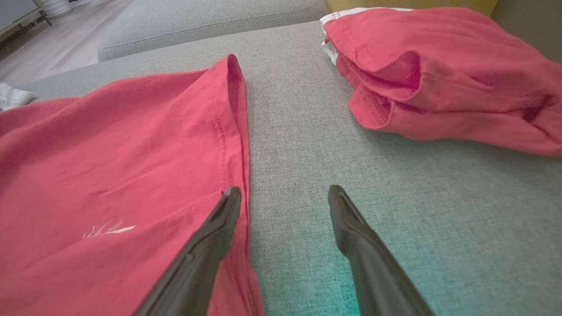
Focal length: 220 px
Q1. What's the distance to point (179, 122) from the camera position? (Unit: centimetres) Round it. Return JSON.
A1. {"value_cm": 16}

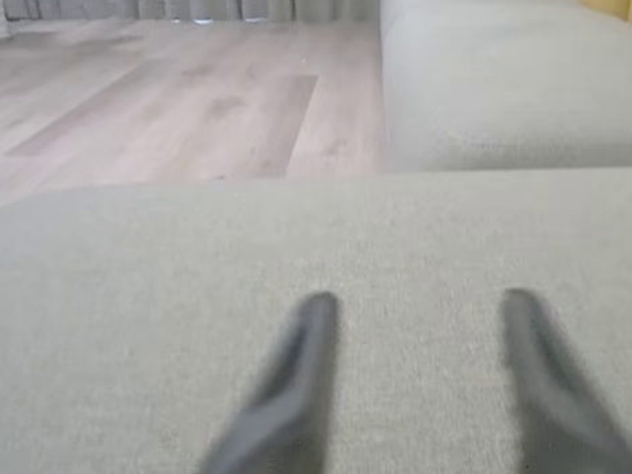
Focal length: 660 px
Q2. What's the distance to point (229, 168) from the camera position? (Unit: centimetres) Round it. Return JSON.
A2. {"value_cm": 164}

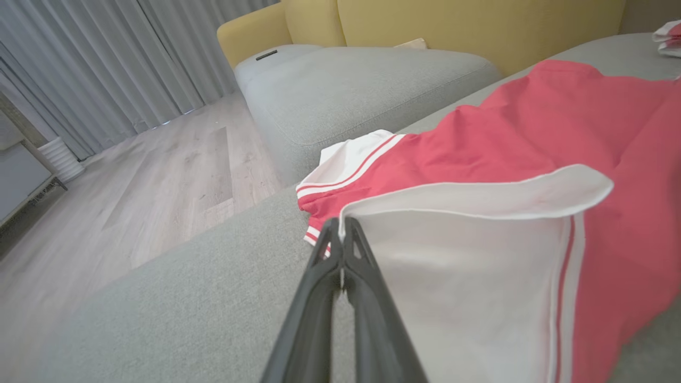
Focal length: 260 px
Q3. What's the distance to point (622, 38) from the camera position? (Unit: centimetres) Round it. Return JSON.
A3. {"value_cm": 43}

